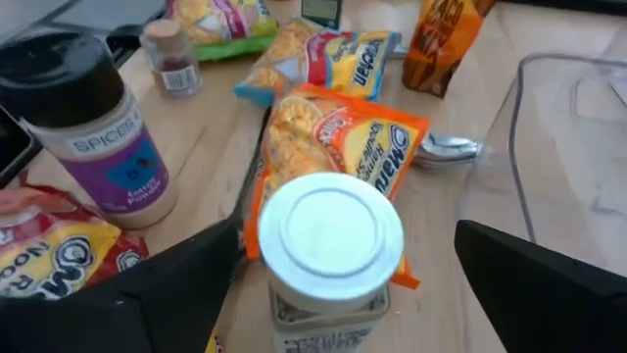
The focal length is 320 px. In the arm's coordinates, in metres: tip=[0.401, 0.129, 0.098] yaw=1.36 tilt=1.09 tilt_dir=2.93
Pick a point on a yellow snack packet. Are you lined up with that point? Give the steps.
Yellow snack packet: at (316, 55)
Spot straight below the gripper: (345, 231)
Error right in the image ≈ -0.009 m
Error up in the image ≈ 0.191 m
Image right, in the arm's axes = (cos(yaw), sin(yaw)) = (cos(1.36), sin(1.36)) = (0.209, 0.978)
Image up, in the arm's axes = (-sin(yaw), cos(yaw)) = (-0.978, 0.209)
Move = error right · image right + error up · image up = -0.009 · (0.209, 0.978) + 0.191 · (-0.978, 0.209) = (-0.189, 0.031) m
Target = tip + move = (0.401, 0.129) + (-0.189, 0.031) = (0.212, 0.160) m
Distance to move = √((-0.189)² + 0.031²) = 0.192 m
Lined up (within 0.02 m)? 0.192 ≥ 0.02, so no
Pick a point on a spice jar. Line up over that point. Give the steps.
Spice jar: at (167, 44)
Spot straight below the gripper: (345, 231)
Error right in the image ≈ -0.133 m
Error up in the image ≈ 0.195 m
Image right, in the arm's axes = (cos(yaw), sin(yaw)) = (cos(1.36), sin(1.36)) = (0.209, 0.978)
Image up, in the arm's axes = (-sin(yaw), cos(yaw)) = (-0.978, 0.209)
Move = error right · image right + error up · image up = -0.133 · (0.209, 0.978) + 0.195 · (-0.978, 0.209) = (-0.219, -0.089) m
Target = tip + move = (0.401, 0.129) + (-0.219, -0.089) = (0.182, 0.040) m
Distance to move = √((-0.219)² + (-0.089)²) = 0.236 m
Already lined up (within 0.02 m)? 0.236 ≥ 0.02, so no
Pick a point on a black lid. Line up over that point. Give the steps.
Black lid: at (62, 84)
Spot straight below the gripper: (345, 231)
Error right in the image ≈ -0.114 m
Error up in the image ≈ 0.053 m
Image right, in the arm's axes = (cos(yaw), sin(yaw)) = (cos(1.36), sin(1.36)) = (0.209, 0.978)
Image up, in the arm's axes = (-sin(yaw), cos(yaw)) = (-0.978, 0.209)
Move = error right · image right + error up · image up = -0.114 · (0.209, 0.978) + 0.053 · (-0.978, 0.209) = (-0.076, -0.100) m
Target = tip + move = (0.401, 0.129) + (-0.076, -0.100) = (0.325, 0.029) m
Distance to move = √((-0.076)² + (-0.100)²) = 0.126 m
Already lined up (within 0.02 m)? 0.126 ≥ 0.02, so no
